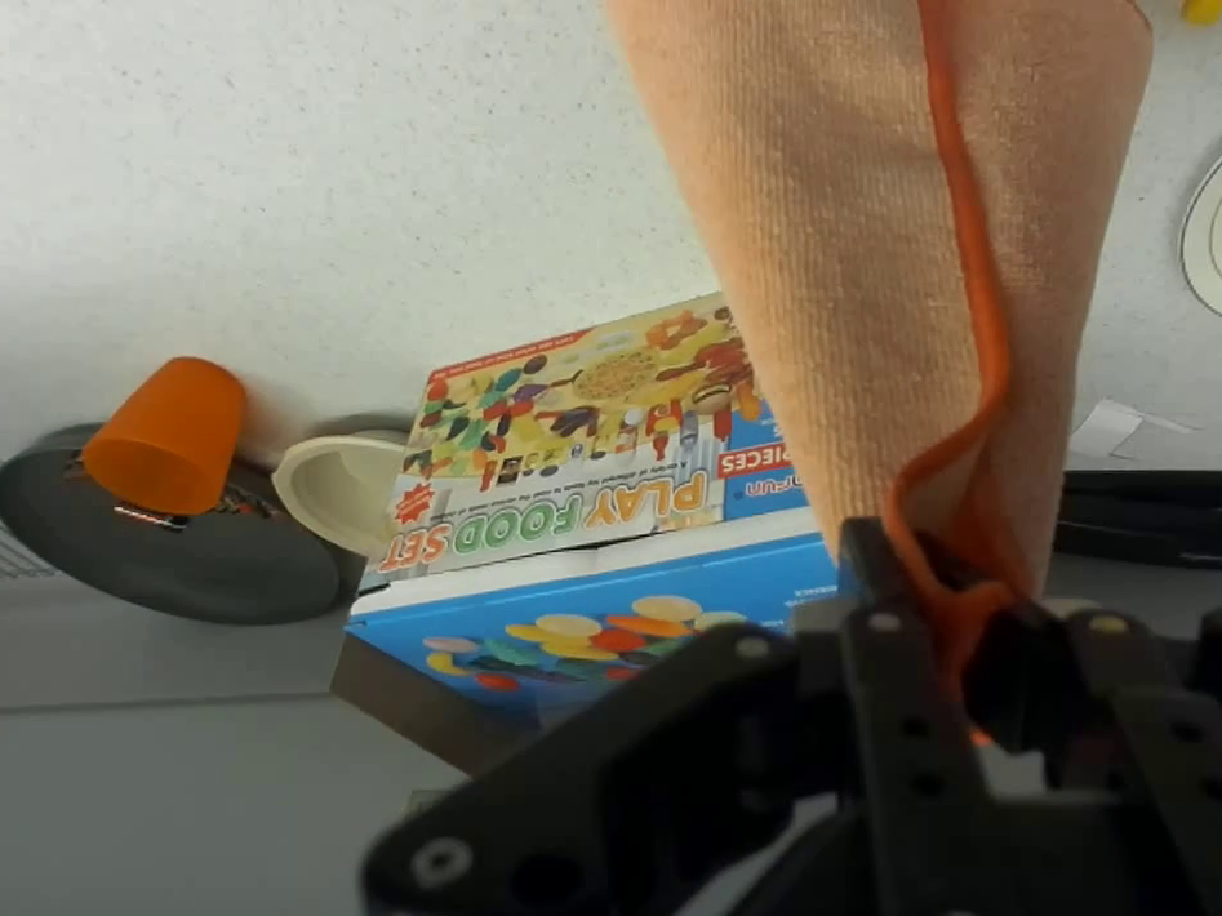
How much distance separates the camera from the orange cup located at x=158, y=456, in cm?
Around 58.7 cm.
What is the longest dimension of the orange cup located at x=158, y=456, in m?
I make the orange cup located at x=158, y=456 about 0.099 m.
